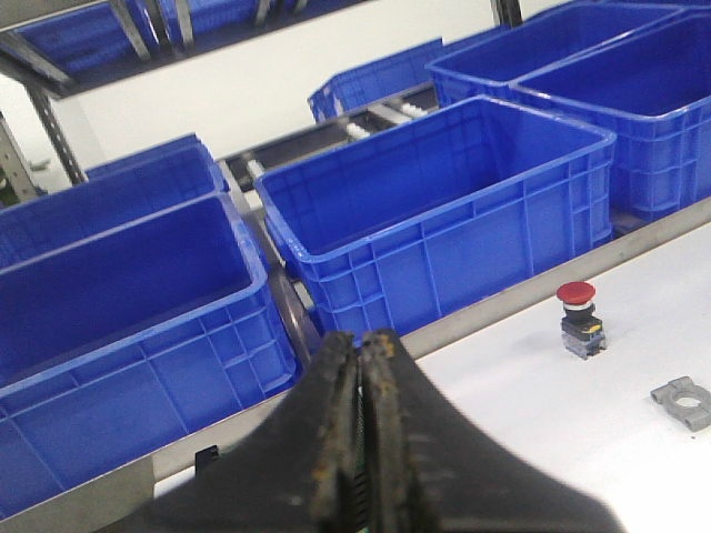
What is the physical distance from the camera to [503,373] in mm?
612

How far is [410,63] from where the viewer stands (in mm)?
1843

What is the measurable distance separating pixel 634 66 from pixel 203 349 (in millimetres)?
926

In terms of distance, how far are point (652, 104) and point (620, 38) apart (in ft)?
0.51

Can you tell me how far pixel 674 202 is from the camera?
76.2 centimetres

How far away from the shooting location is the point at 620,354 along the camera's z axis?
23.06 inches

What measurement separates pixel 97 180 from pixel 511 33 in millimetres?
951

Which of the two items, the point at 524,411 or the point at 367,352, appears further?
the point at 524,411

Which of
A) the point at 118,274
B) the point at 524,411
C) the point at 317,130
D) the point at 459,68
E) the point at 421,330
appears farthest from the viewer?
the point at 317,130

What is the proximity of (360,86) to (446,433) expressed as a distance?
1.88 m

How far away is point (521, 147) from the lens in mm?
876

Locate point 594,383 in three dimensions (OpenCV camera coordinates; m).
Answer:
(0.242, 0.144, 0.558)

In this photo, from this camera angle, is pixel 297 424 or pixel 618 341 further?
pixel 618 341

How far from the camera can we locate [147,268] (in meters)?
0.84

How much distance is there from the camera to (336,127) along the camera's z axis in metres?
1.56

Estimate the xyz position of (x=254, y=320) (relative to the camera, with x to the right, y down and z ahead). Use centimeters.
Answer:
(-11.1, 8.6, 59.8)

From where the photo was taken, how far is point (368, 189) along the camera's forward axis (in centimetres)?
92.1

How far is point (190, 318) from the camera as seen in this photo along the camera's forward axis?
562 millimetres

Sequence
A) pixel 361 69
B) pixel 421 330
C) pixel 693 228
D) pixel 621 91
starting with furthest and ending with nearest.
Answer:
1. pixel 361 69
2. pixel 621 91
3. pixel 693 228
4. pixel 421 330

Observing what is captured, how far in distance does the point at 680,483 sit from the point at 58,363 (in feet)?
2.69

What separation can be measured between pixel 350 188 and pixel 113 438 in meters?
0.50

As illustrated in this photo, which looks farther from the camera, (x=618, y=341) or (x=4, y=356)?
(x=4, y=356)

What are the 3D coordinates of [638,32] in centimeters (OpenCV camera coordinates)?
(51.7, -38.4, 100.9)
